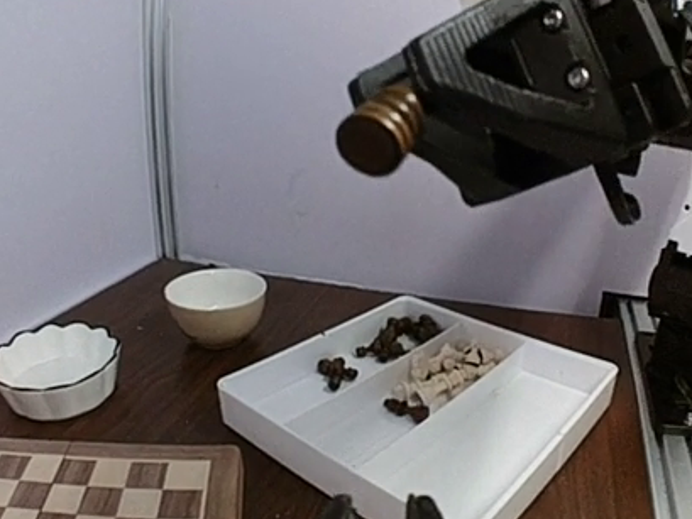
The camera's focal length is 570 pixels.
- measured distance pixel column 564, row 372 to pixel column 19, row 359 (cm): 56.3
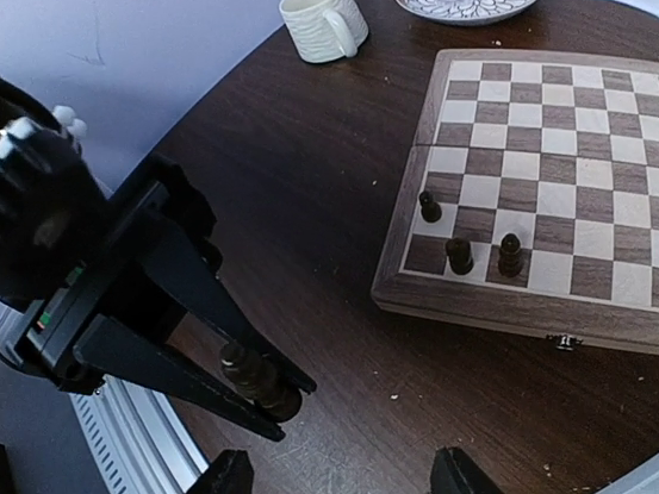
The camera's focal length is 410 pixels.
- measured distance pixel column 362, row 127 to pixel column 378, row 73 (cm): 9.1
